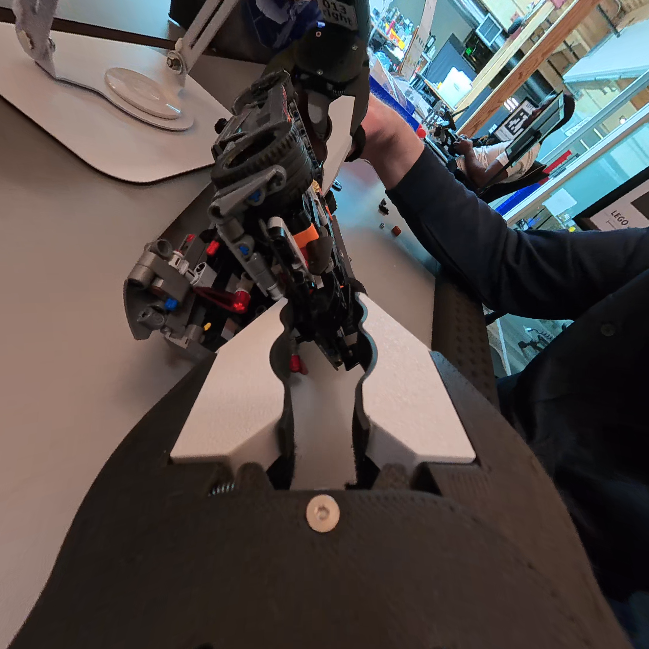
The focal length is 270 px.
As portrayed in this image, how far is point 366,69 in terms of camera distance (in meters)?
0.274

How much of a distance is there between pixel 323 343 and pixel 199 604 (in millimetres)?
115

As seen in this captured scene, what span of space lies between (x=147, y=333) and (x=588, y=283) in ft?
1.598

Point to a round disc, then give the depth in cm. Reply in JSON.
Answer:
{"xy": [147, 101], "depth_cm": 25.9}

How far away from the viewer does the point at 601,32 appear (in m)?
4.197

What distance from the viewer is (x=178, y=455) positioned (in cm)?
6.3

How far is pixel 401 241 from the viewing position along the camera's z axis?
470mm

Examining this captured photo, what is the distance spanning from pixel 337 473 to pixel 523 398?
0.992 feet

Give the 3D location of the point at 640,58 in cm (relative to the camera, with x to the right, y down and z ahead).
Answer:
(390.8, -328.5, 336.9)

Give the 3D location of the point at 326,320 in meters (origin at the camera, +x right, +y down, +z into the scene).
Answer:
(0.001, -0.002, 0.136)

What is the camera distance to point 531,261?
1.269ft

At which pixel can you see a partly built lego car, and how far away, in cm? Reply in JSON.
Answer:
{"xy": [267, 224], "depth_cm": 10.8}

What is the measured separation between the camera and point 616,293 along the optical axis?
0.312m

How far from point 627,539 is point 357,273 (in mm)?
348

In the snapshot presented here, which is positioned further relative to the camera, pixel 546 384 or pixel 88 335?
pixel 546 384

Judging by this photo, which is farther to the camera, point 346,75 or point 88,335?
point 346,75

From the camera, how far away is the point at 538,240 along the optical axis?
391mm

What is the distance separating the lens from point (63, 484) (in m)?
0.115

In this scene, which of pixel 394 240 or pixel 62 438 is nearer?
pixel 62 438
